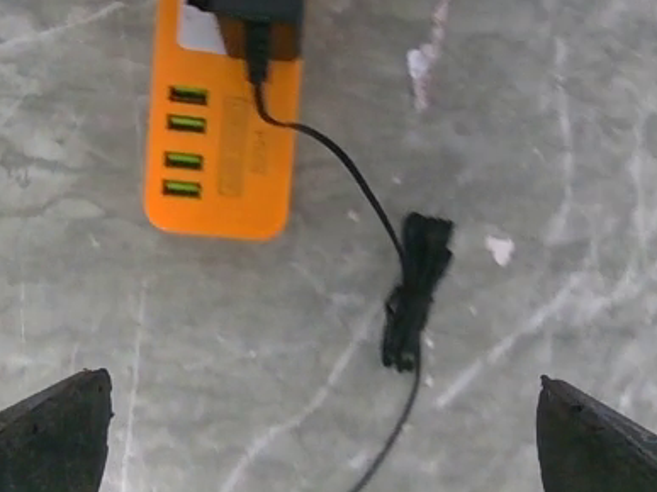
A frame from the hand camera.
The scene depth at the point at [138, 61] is 27.9cm.
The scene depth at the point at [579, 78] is 30.9cm.
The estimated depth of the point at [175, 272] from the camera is 28.1cm.
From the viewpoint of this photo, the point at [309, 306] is 29.0cm away.
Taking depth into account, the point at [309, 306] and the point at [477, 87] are 11.2cm apart.
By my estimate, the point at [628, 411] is 31.4cm from the camera.
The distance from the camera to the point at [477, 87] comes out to 30.1cm.
